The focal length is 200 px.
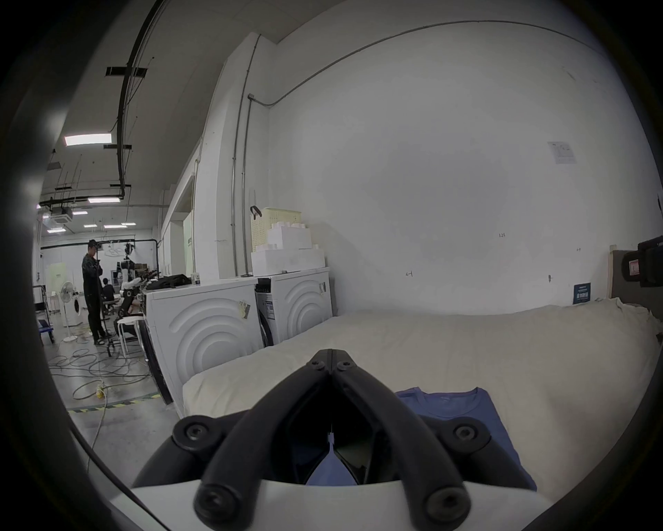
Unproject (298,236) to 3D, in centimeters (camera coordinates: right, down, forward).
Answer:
(-23.5, -20.5, 135.2)

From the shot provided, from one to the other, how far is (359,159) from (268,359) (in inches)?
58.97

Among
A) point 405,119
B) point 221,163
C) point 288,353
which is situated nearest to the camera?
point 288,353

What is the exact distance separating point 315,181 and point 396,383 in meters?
1.682

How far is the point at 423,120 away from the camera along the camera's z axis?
1064mm

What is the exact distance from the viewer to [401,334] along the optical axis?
88.1 centimetres

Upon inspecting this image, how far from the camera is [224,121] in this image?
1593 millimetres

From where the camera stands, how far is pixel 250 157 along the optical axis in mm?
1894

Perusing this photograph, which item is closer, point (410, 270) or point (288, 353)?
point (288, 353)

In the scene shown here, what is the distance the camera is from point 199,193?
6.351 ft

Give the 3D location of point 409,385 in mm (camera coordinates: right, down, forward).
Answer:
(226, 351, 477)

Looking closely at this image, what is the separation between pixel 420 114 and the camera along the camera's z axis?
3.501ft

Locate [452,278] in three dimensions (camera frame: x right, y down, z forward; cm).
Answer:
(76.5, 8.0, 108.8)

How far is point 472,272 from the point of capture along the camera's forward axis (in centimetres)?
100.9

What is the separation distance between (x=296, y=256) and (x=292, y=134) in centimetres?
152.6

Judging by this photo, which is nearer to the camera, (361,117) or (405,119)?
(405,119)

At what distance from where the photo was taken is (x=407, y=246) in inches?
49.61

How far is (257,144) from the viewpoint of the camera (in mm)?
1956

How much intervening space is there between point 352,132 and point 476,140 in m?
0.995

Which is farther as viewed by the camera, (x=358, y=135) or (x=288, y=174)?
(x=288, y=174)

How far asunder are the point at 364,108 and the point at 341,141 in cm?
37.2

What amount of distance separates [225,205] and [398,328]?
1.817m

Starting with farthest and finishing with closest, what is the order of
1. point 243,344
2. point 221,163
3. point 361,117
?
point 221,163 > point 361,117 > point 243,344
